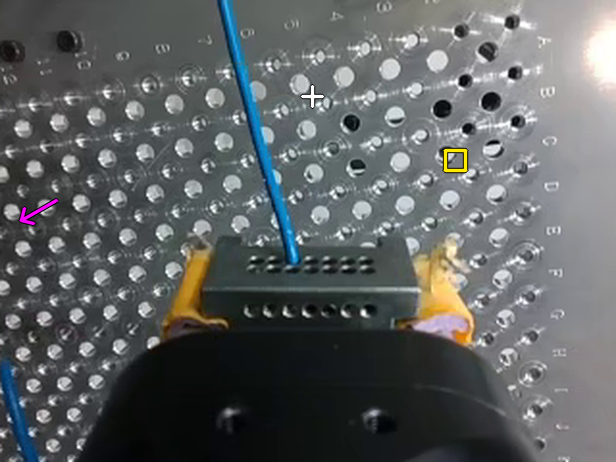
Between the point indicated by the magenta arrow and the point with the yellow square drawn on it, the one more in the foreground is the point with the yellow square drawn on it.
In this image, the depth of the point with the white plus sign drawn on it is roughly 260 millimeters.
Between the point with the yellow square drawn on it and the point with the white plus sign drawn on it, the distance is 70 millimeters.
